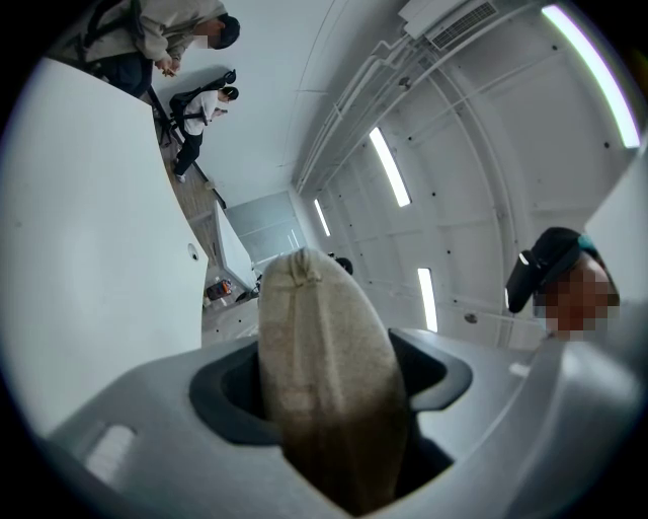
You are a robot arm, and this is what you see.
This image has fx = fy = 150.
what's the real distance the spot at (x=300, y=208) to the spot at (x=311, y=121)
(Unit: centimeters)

298.5 centimeters

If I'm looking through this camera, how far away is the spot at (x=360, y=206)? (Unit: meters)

4.017 meters

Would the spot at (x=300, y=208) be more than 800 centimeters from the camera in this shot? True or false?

False

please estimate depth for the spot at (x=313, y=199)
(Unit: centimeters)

539.5 centimeters

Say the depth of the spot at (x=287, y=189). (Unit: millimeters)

5047 millimeters

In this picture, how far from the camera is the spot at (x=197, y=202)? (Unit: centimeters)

209.0 centimeters

